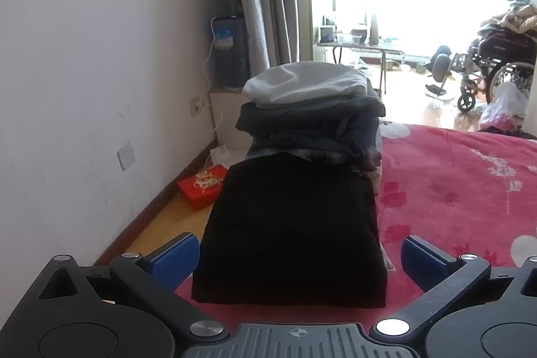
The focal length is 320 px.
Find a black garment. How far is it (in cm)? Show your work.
Position in the image: (292, 228)
Opposite edges: (206, 227), (377, 232)
Apparent span = √((377 - 206)² + (232 - 227)²) = 171 px
Actual span ≈ 21.7 cm
Depth = focal length · actual span / apparent span = 320 · 21.7 / 171 = 40.6 cm
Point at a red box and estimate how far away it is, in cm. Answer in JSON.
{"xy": [201, 188], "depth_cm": 131.7}
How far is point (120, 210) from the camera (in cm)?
108.0
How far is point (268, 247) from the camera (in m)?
0.353
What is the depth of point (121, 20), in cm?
94.4
